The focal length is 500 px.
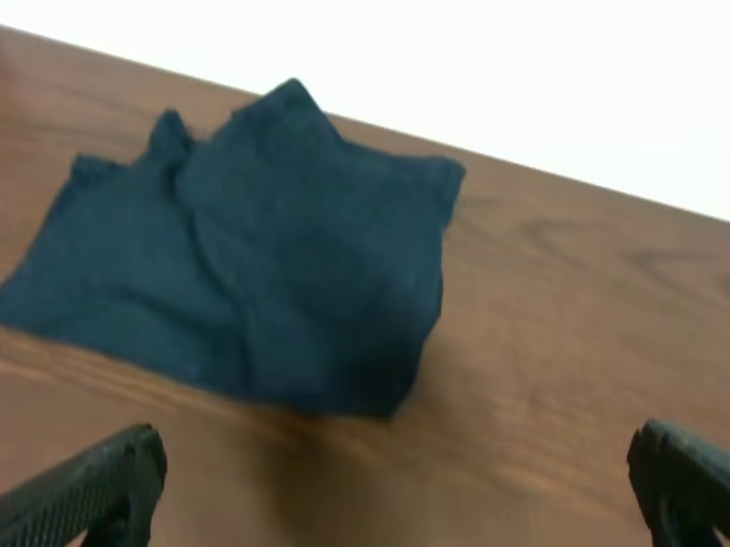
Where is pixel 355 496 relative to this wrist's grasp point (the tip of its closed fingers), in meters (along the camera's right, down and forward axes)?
(-0.011, 0.103, 0.208)

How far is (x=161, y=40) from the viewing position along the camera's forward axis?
52.9cm

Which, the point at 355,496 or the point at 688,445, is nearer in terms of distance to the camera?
the point at 688,445

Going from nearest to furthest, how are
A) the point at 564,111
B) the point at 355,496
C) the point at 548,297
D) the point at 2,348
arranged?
1. the point at 355,496
2. the point at 2,348
3. the point at 548,297
4. the point at 564,111

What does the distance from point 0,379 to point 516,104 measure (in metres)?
0.47

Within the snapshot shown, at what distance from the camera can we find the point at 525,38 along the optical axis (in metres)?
0.44

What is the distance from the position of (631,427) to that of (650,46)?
325 millimetres

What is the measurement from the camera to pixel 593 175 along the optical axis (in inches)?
20.57

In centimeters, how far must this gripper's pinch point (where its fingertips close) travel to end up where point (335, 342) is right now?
23.6

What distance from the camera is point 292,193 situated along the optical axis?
15.66 inches

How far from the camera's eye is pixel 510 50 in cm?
44.8

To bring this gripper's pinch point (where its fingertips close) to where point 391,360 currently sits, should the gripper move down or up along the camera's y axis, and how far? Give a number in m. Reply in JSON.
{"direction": "down", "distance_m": 0.025}

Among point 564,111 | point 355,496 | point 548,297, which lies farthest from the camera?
point 564,111

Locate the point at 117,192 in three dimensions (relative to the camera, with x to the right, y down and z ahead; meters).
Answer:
(-0.168, -0.056, 0.348)

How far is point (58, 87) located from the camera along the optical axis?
0.51m

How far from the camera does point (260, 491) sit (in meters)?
0.30

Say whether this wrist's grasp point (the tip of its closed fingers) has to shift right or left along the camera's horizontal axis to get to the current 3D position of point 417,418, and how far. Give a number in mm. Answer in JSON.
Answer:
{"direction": "right", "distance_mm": 31}

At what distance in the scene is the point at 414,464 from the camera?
1.049 feet

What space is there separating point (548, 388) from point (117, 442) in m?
0.34

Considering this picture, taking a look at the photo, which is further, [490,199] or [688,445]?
[490,199]

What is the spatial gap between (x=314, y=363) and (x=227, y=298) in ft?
0.25

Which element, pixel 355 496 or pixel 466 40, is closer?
pixel 355 496

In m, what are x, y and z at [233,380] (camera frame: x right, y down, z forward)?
(-0.083, 0.068, 0.319)

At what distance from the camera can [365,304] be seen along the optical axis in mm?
349

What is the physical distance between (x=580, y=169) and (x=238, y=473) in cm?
44.7

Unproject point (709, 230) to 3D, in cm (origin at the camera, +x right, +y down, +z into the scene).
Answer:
(37.6, -4.7, 51.0)

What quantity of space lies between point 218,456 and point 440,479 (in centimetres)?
14.0
